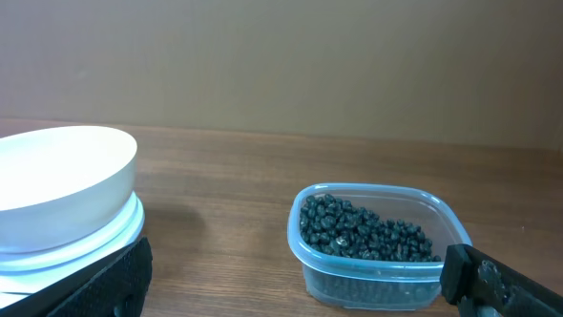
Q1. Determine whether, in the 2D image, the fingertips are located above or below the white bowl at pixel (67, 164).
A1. below

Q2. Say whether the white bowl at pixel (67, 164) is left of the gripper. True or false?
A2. true

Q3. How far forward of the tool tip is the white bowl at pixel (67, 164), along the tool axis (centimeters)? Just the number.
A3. 25.0

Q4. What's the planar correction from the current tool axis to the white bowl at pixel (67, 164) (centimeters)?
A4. left by 28.4 and down by 10.3

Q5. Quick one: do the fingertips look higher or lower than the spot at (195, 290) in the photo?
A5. higher

